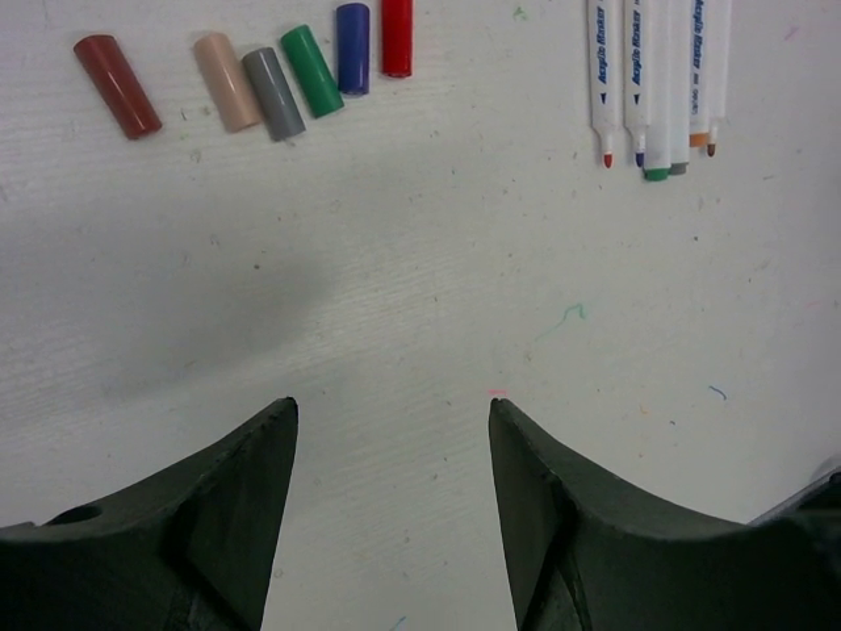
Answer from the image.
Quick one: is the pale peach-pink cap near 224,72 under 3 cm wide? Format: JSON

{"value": true}

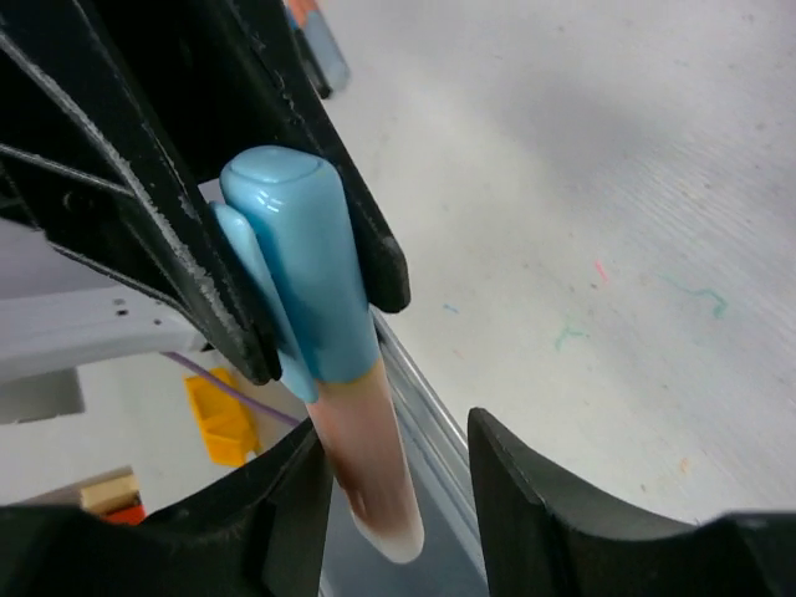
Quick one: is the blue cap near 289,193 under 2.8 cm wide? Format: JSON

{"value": true}

